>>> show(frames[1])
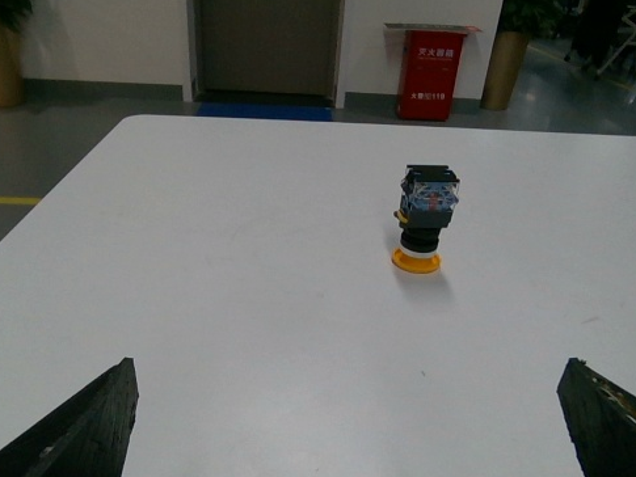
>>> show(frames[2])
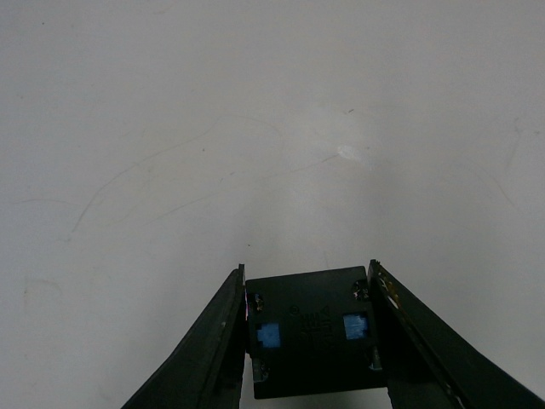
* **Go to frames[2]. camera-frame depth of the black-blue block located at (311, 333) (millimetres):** 85
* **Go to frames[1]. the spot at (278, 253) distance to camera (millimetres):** 423
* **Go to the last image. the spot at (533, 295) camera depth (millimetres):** 156
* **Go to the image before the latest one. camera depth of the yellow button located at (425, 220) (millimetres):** 393
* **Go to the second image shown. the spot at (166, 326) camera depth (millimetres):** 163
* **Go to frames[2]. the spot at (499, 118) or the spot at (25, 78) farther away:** spot at (25, 78)
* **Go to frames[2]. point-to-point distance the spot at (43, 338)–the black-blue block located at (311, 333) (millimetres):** 150
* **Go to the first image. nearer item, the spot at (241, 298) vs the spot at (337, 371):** spot at (337, 371)
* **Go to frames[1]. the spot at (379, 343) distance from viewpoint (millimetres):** 325
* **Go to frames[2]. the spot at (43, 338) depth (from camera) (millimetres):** 165
